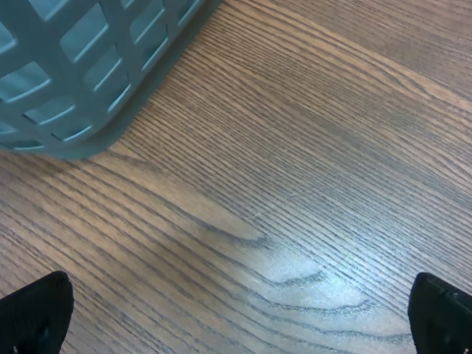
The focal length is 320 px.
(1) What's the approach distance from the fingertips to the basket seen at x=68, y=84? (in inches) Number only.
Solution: 2.3
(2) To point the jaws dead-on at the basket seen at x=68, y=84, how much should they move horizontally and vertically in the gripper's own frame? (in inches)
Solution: 2.6 left and 2.0 up
